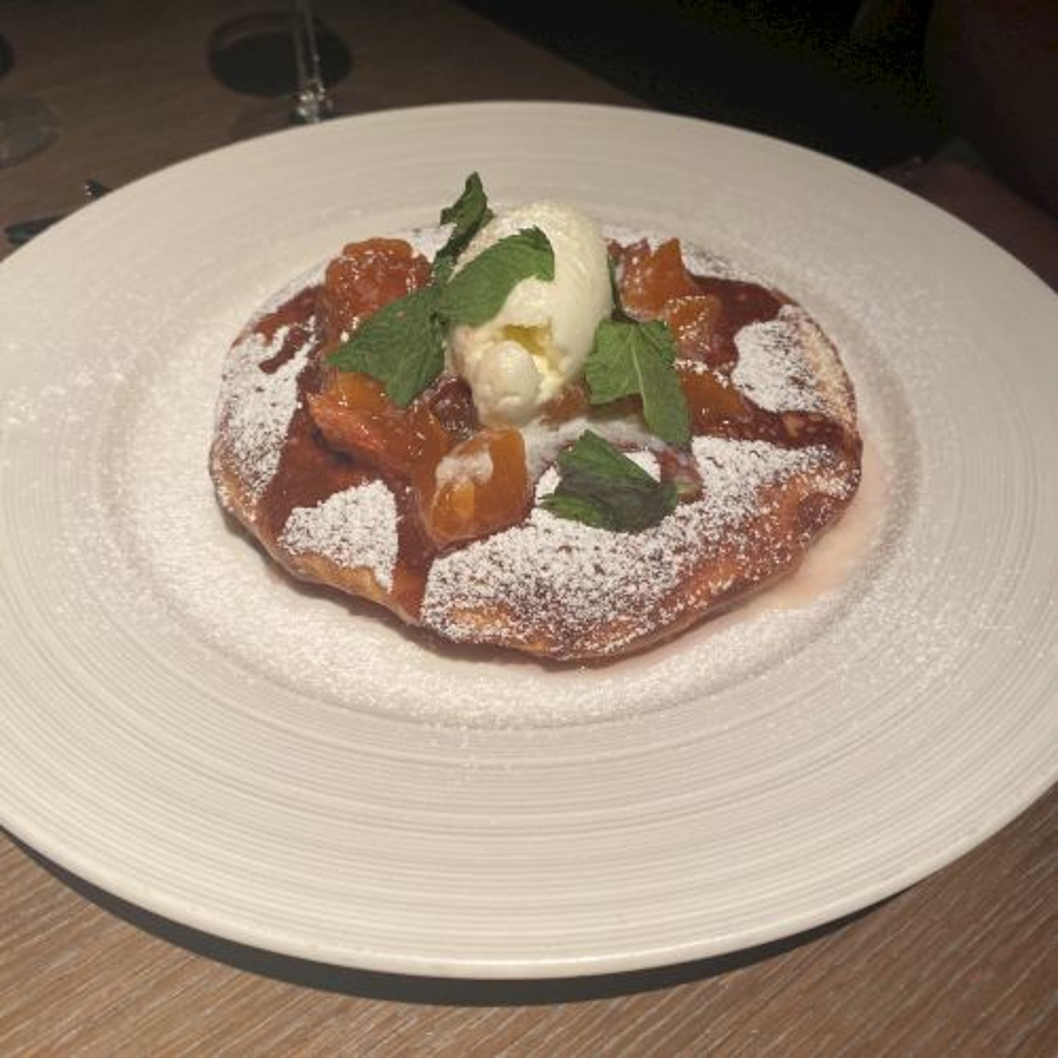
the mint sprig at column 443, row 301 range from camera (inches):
19.8
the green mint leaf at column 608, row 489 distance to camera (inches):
19.3
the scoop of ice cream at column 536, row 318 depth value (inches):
19.7
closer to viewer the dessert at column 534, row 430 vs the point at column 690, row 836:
point at column 690, row 836
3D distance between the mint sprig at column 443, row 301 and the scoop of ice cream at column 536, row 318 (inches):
0.9
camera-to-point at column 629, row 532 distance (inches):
19.7
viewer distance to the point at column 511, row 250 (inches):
19.7
